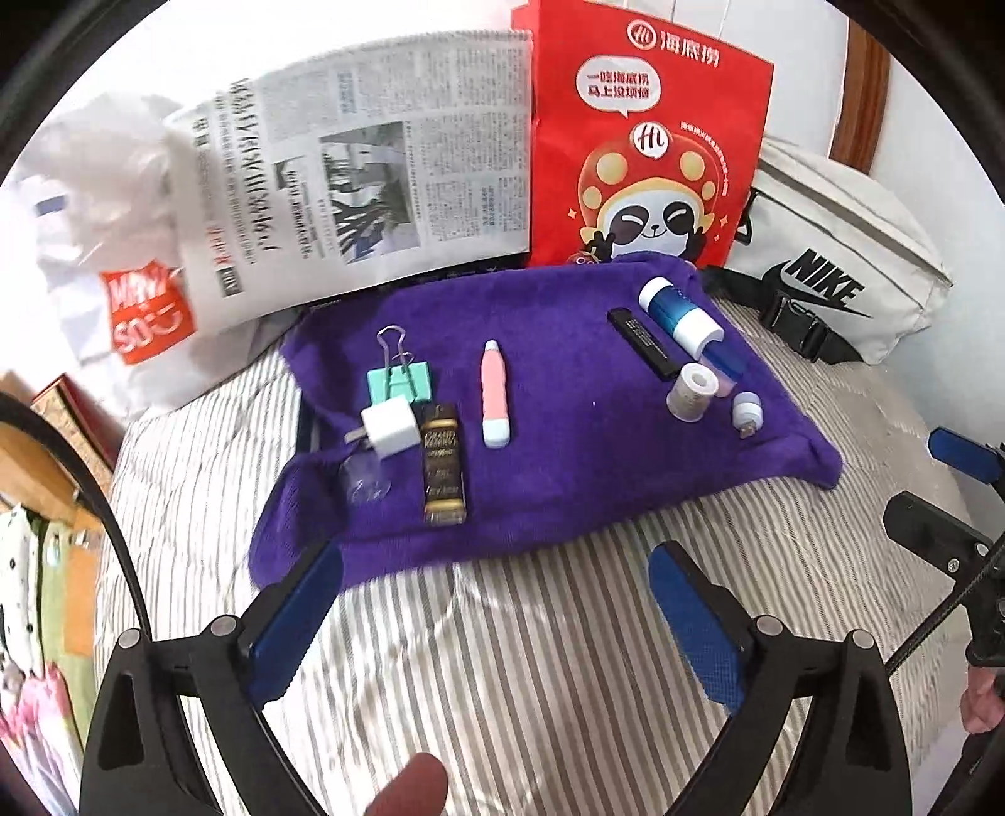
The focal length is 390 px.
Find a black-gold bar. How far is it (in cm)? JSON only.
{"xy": [444, 471], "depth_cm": 21.9}
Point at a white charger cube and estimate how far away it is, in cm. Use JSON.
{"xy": [391, 430], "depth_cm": 21.9}
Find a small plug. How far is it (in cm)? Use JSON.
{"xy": [746, 415], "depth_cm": 23.0}
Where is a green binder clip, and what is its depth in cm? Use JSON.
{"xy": [400, 380], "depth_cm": 25.4}
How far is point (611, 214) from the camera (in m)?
0.281
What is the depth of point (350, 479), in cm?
20.3
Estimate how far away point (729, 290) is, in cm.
33.7
